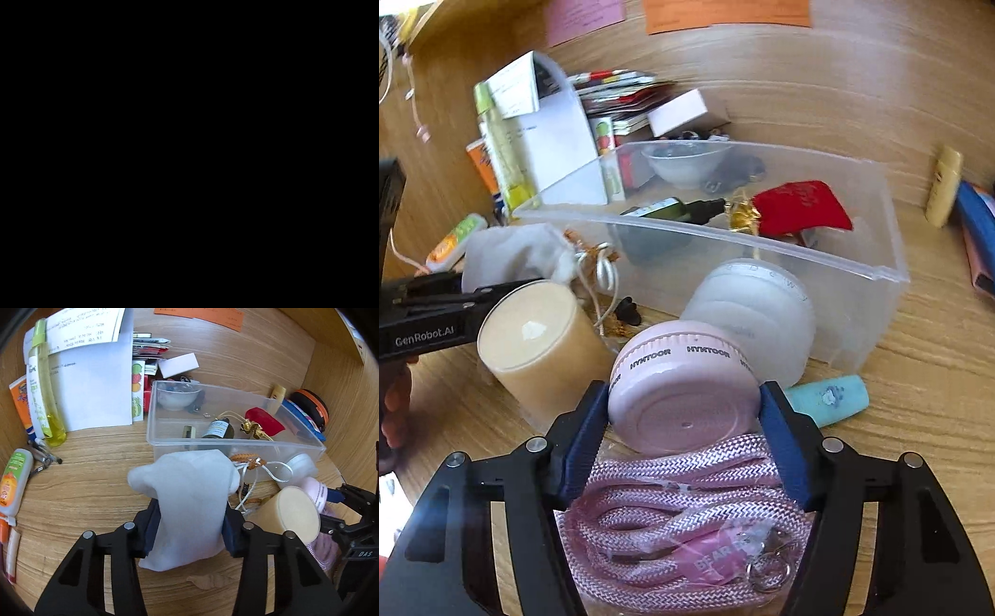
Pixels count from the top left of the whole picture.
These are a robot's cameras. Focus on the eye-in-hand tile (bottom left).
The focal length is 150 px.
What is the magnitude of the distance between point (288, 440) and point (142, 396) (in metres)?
0.281

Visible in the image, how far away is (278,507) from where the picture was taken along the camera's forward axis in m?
0.089

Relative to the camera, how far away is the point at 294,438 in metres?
0.221

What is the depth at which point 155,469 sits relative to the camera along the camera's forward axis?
0.327 ft

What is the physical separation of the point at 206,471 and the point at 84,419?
231 mm

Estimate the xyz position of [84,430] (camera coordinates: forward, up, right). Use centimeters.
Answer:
(20.4, 5.4, -18.5)

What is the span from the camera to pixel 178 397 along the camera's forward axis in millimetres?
245

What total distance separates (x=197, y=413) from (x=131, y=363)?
0.165 m

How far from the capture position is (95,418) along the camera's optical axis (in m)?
0.204

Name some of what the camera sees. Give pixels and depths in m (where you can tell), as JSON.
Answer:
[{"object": "clear plastic bin", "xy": [237, 443]}, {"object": "soft white cloth pouch", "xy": [190, 498], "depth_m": 0.093}]

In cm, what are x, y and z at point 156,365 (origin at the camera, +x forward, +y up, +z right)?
(19.7, 15.7, -5.4)

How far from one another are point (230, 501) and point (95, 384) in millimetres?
251

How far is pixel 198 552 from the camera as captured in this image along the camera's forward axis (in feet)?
0.305

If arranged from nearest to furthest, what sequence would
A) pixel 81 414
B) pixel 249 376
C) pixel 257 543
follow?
pixel 257 543 < pixel 81 414 < pixel 249 376

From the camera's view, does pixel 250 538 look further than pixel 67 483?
No

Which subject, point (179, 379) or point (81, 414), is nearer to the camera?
point (81, 414)

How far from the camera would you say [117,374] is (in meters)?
0.167

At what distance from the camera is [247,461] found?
5.06 inches
